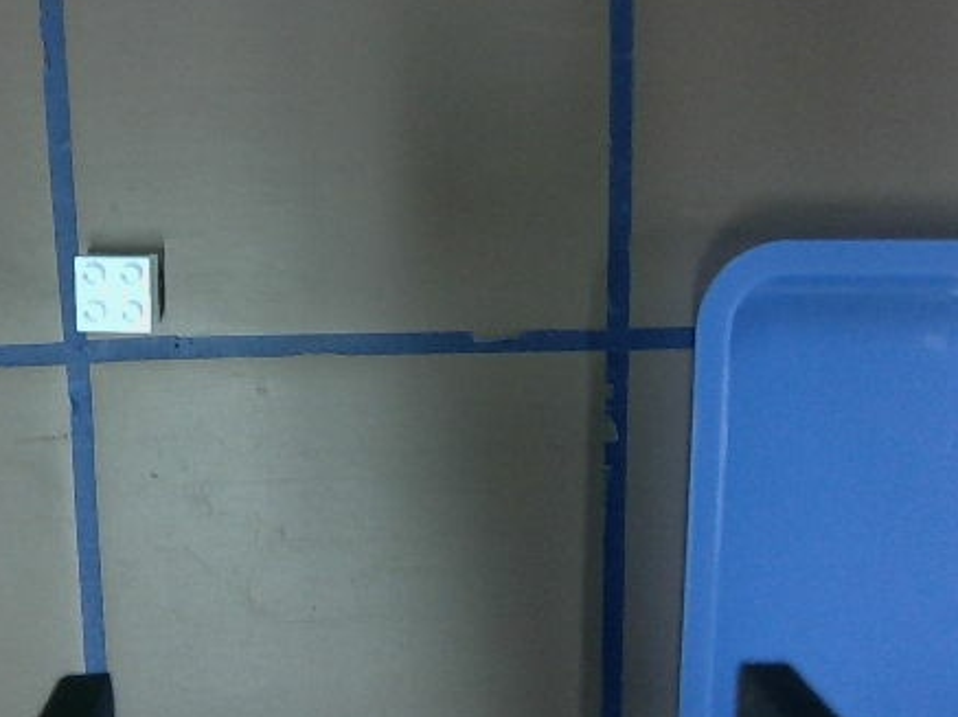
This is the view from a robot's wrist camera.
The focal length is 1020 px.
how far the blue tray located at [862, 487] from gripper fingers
0.30 meters

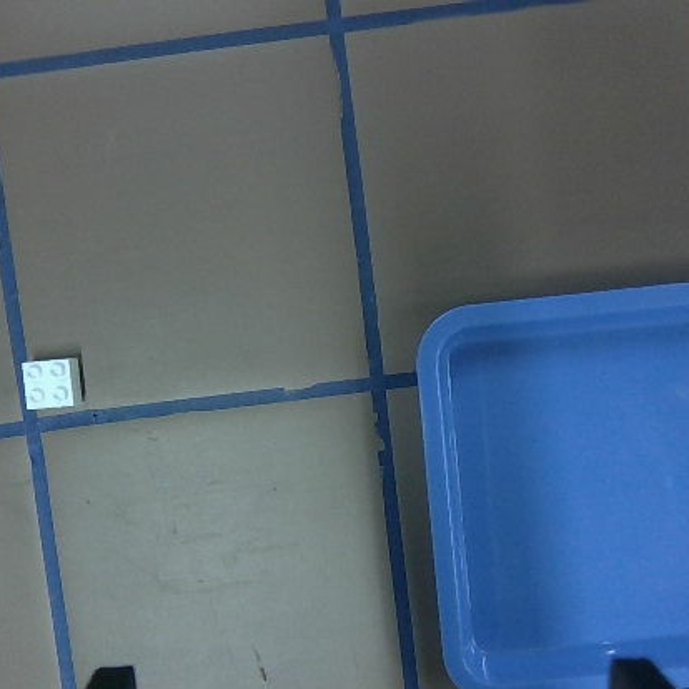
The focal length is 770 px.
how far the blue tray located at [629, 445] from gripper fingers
0.42 meters

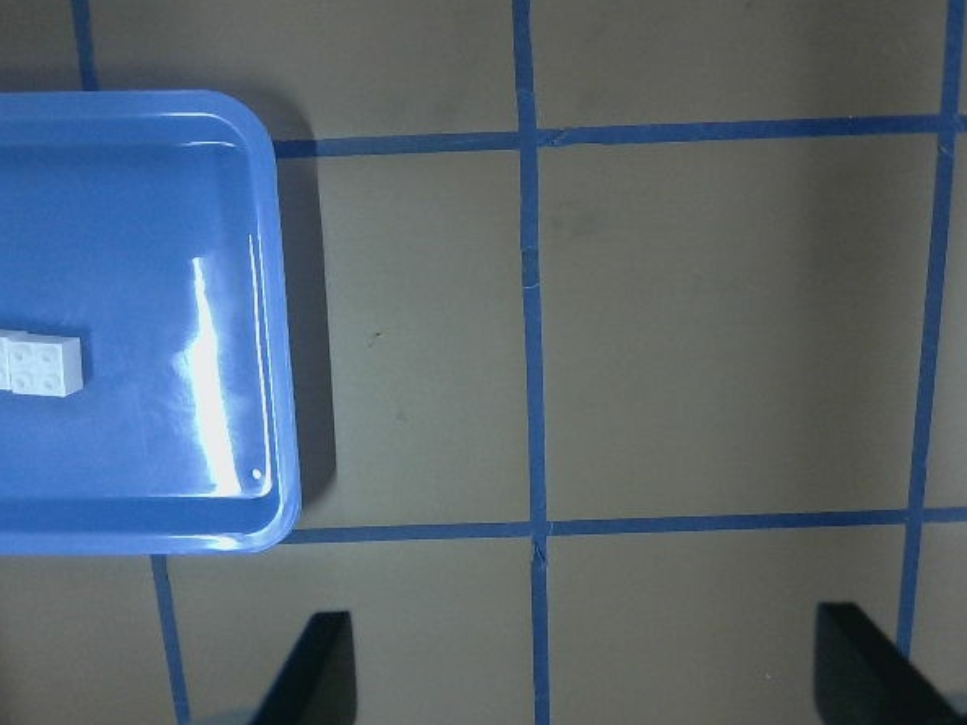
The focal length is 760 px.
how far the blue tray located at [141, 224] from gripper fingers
0.39 meters

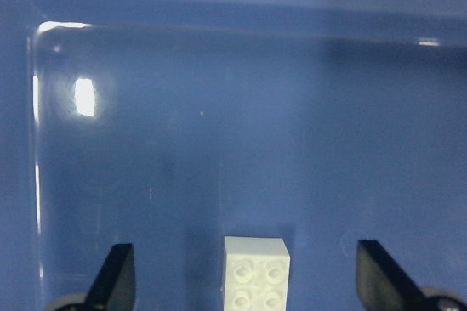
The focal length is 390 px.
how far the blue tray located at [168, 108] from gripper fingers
0.08 meters

